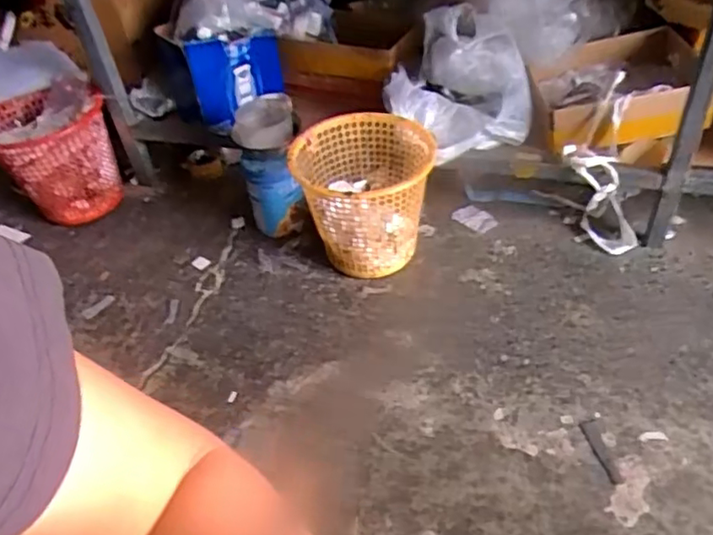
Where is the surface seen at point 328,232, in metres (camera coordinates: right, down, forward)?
(-0.054, -0.069, 1.228)

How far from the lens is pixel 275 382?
1129 mm

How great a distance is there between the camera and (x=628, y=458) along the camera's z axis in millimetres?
964

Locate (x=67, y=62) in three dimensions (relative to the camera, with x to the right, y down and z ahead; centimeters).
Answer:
(-66.4, -47.3, 145.8)

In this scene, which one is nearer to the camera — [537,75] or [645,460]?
[645,460]

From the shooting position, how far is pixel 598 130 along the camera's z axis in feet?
4.132

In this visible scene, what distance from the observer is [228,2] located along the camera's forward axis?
1328 mm

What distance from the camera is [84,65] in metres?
1.467

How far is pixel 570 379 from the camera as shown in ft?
3.538

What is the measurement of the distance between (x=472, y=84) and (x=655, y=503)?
0.887 metres

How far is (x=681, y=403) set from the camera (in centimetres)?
102.3

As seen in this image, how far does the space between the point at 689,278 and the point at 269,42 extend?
1.041 metres

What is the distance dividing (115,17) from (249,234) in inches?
22.53

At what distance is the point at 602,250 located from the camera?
4.254 ft

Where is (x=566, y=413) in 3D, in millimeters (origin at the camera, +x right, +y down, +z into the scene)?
(356, 248, 1030)

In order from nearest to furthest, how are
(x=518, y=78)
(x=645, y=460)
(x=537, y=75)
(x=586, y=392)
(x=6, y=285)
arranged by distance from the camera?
(x=6, y=285) → (x=645, y=460) → (x=586, y=392) → (x=518, y=78) → (x=537, y=75)

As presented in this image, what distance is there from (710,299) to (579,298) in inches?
10.03

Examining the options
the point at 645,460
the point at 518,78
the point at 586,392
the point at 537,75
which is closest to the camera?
the point at 645,460

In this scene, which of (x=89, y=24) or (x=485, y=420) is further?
(x=89, y=24)

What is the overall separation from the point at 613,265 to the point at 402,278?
0.440 m

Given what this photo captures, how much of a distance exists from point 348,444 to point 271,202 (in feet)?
1.869

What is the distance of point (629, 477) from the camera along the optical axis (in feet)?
3.084

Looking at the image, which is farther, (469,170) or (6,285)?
(469,170)
